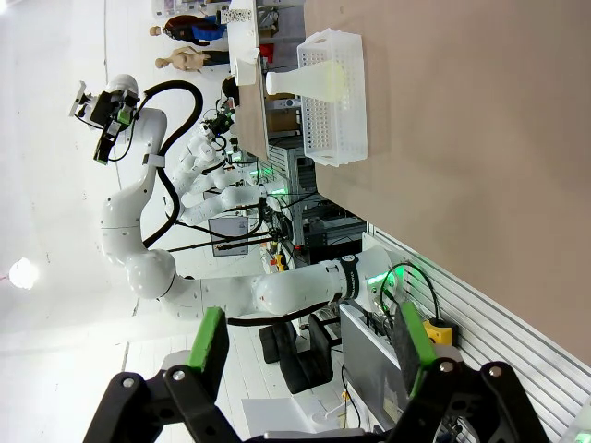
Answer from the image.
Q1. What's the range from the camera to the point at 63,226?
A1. 321.9 centimetres

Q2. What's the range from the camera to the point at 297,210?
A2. 191.7 centimetres

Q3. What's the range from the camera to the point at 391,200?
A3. 64.5 centimetres

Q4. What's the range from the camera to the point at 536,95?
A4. 28.7 centimetres

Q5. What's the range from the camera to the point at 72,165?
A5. 308.8 centimetres

